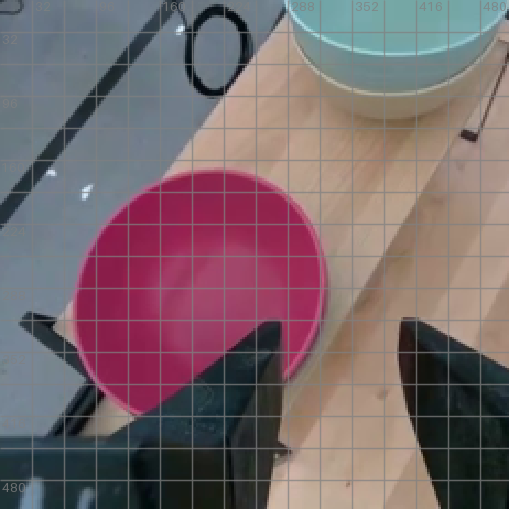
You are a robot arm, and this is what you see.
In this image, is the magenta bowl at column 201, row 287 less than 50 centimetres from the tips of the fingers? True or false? true
